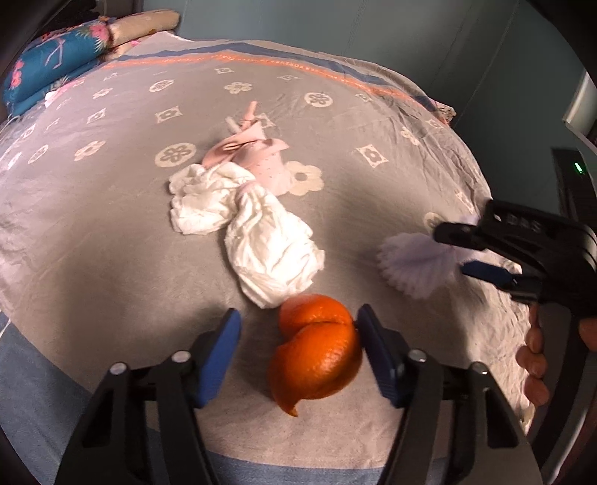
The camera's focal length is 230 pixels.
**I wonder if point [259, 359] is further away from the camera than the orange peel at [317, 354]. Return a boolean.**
True

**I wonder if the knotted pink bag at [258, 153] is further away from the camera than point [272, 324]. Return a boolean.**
True

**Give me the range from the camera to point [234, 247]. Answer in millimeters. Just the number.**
139

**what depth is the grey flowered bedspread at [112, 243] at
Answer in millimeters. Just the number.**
130

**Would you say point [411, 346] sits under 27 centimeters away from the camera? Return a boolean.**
True

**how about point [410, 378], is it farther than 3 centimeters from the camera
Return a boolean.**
True

